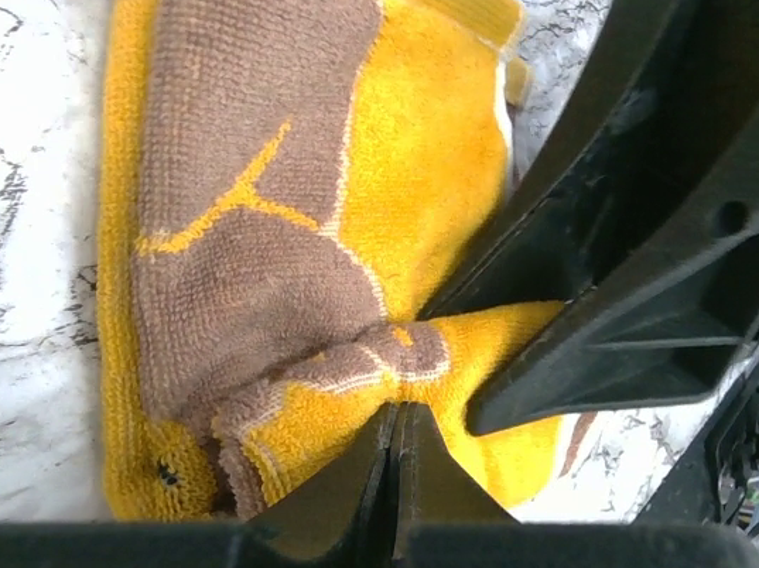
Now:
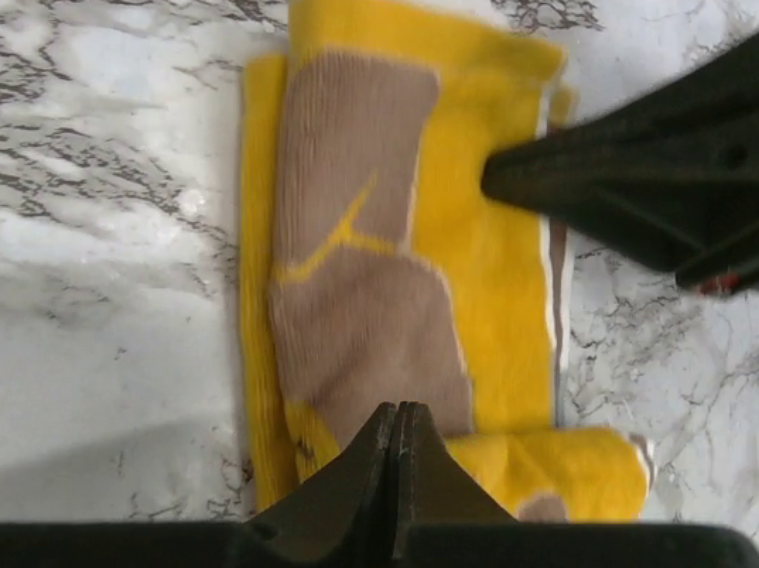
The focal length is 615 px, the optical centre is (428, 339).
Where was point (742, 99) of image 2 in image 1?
moved
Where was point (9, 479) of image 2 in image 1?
out of view
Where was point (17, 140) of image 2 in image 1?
out of view
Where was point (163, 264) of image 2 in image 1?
out of view
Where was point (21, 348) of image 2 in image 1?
out of view
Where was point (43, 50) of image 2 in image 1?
out of view
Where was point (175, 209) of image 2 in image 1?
out of view
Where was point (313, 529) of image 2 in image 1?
on the gripper
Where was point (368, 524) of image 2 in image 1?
on the gripper
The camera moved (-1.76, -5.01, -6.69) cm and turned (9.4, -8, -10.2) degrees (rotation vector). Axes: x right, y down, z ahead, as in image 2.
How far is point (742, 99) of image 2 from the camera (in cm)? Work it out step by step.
In image 1: it moved, so can't triangulate
Depth by eye: about 17.6 cm
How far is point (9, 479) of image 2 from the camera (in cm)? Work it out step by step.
In image 1: out of view, so can't triangulate
Depth by eye: about 14.0 cm
